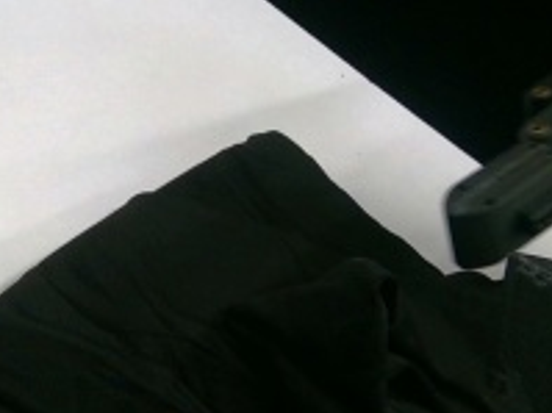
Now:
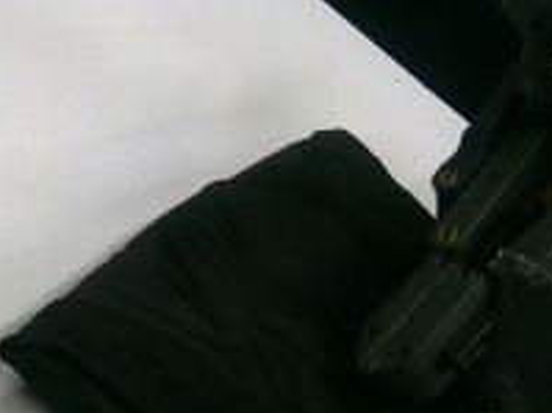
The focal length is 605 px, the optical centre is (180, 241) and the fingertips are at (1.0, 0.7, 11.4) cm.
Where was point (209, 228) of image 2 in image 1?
[128, 240]
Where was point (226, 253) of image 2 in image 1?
[149, 266]
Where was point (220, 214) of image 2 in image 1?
[141, 225]
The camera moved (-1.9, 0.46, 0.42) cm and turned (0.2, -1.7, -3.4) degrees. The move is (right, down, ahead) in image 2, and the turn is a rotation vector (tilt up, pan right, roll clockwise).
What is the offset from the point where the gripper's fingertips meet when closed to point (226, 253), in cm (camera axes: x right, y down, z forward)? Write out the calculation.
Same point in image 1: (149, 266)
Lens distortion: small
Without the rotation = (149, 266) rotated by (-0.2, 1.7, 3.4) degrees = (165, 267)
Parallax in x = 165 - 226 = -61 px
Pixels from centre = 165 - 180 = -15 px
Depth = (focal length * move right - pixels from centre * move ahead) / parallax = (605 * (-1.9) - (-15) * 0.42) / (-61) = (-1149.5 - (-6.3)) / (-61) = -1143.2 / (-61) = 18.7 cm
Right of the camera = (x - centre x) * depth / focal length = (226 - 180) * 18.7 / 605 = 1.4 cm
Down from the camera = (y - centre y) * depth / focal length = (253 - 241) * 18.7 / 605 = 0.4 cm
From the fingertips = (right, down, depth) - fingertips = (1.4, 0.4, 18.7) - (1.0, 0.7, 11.4) = (0.4, -0.3, 7.3) cm
Between the fingers? no
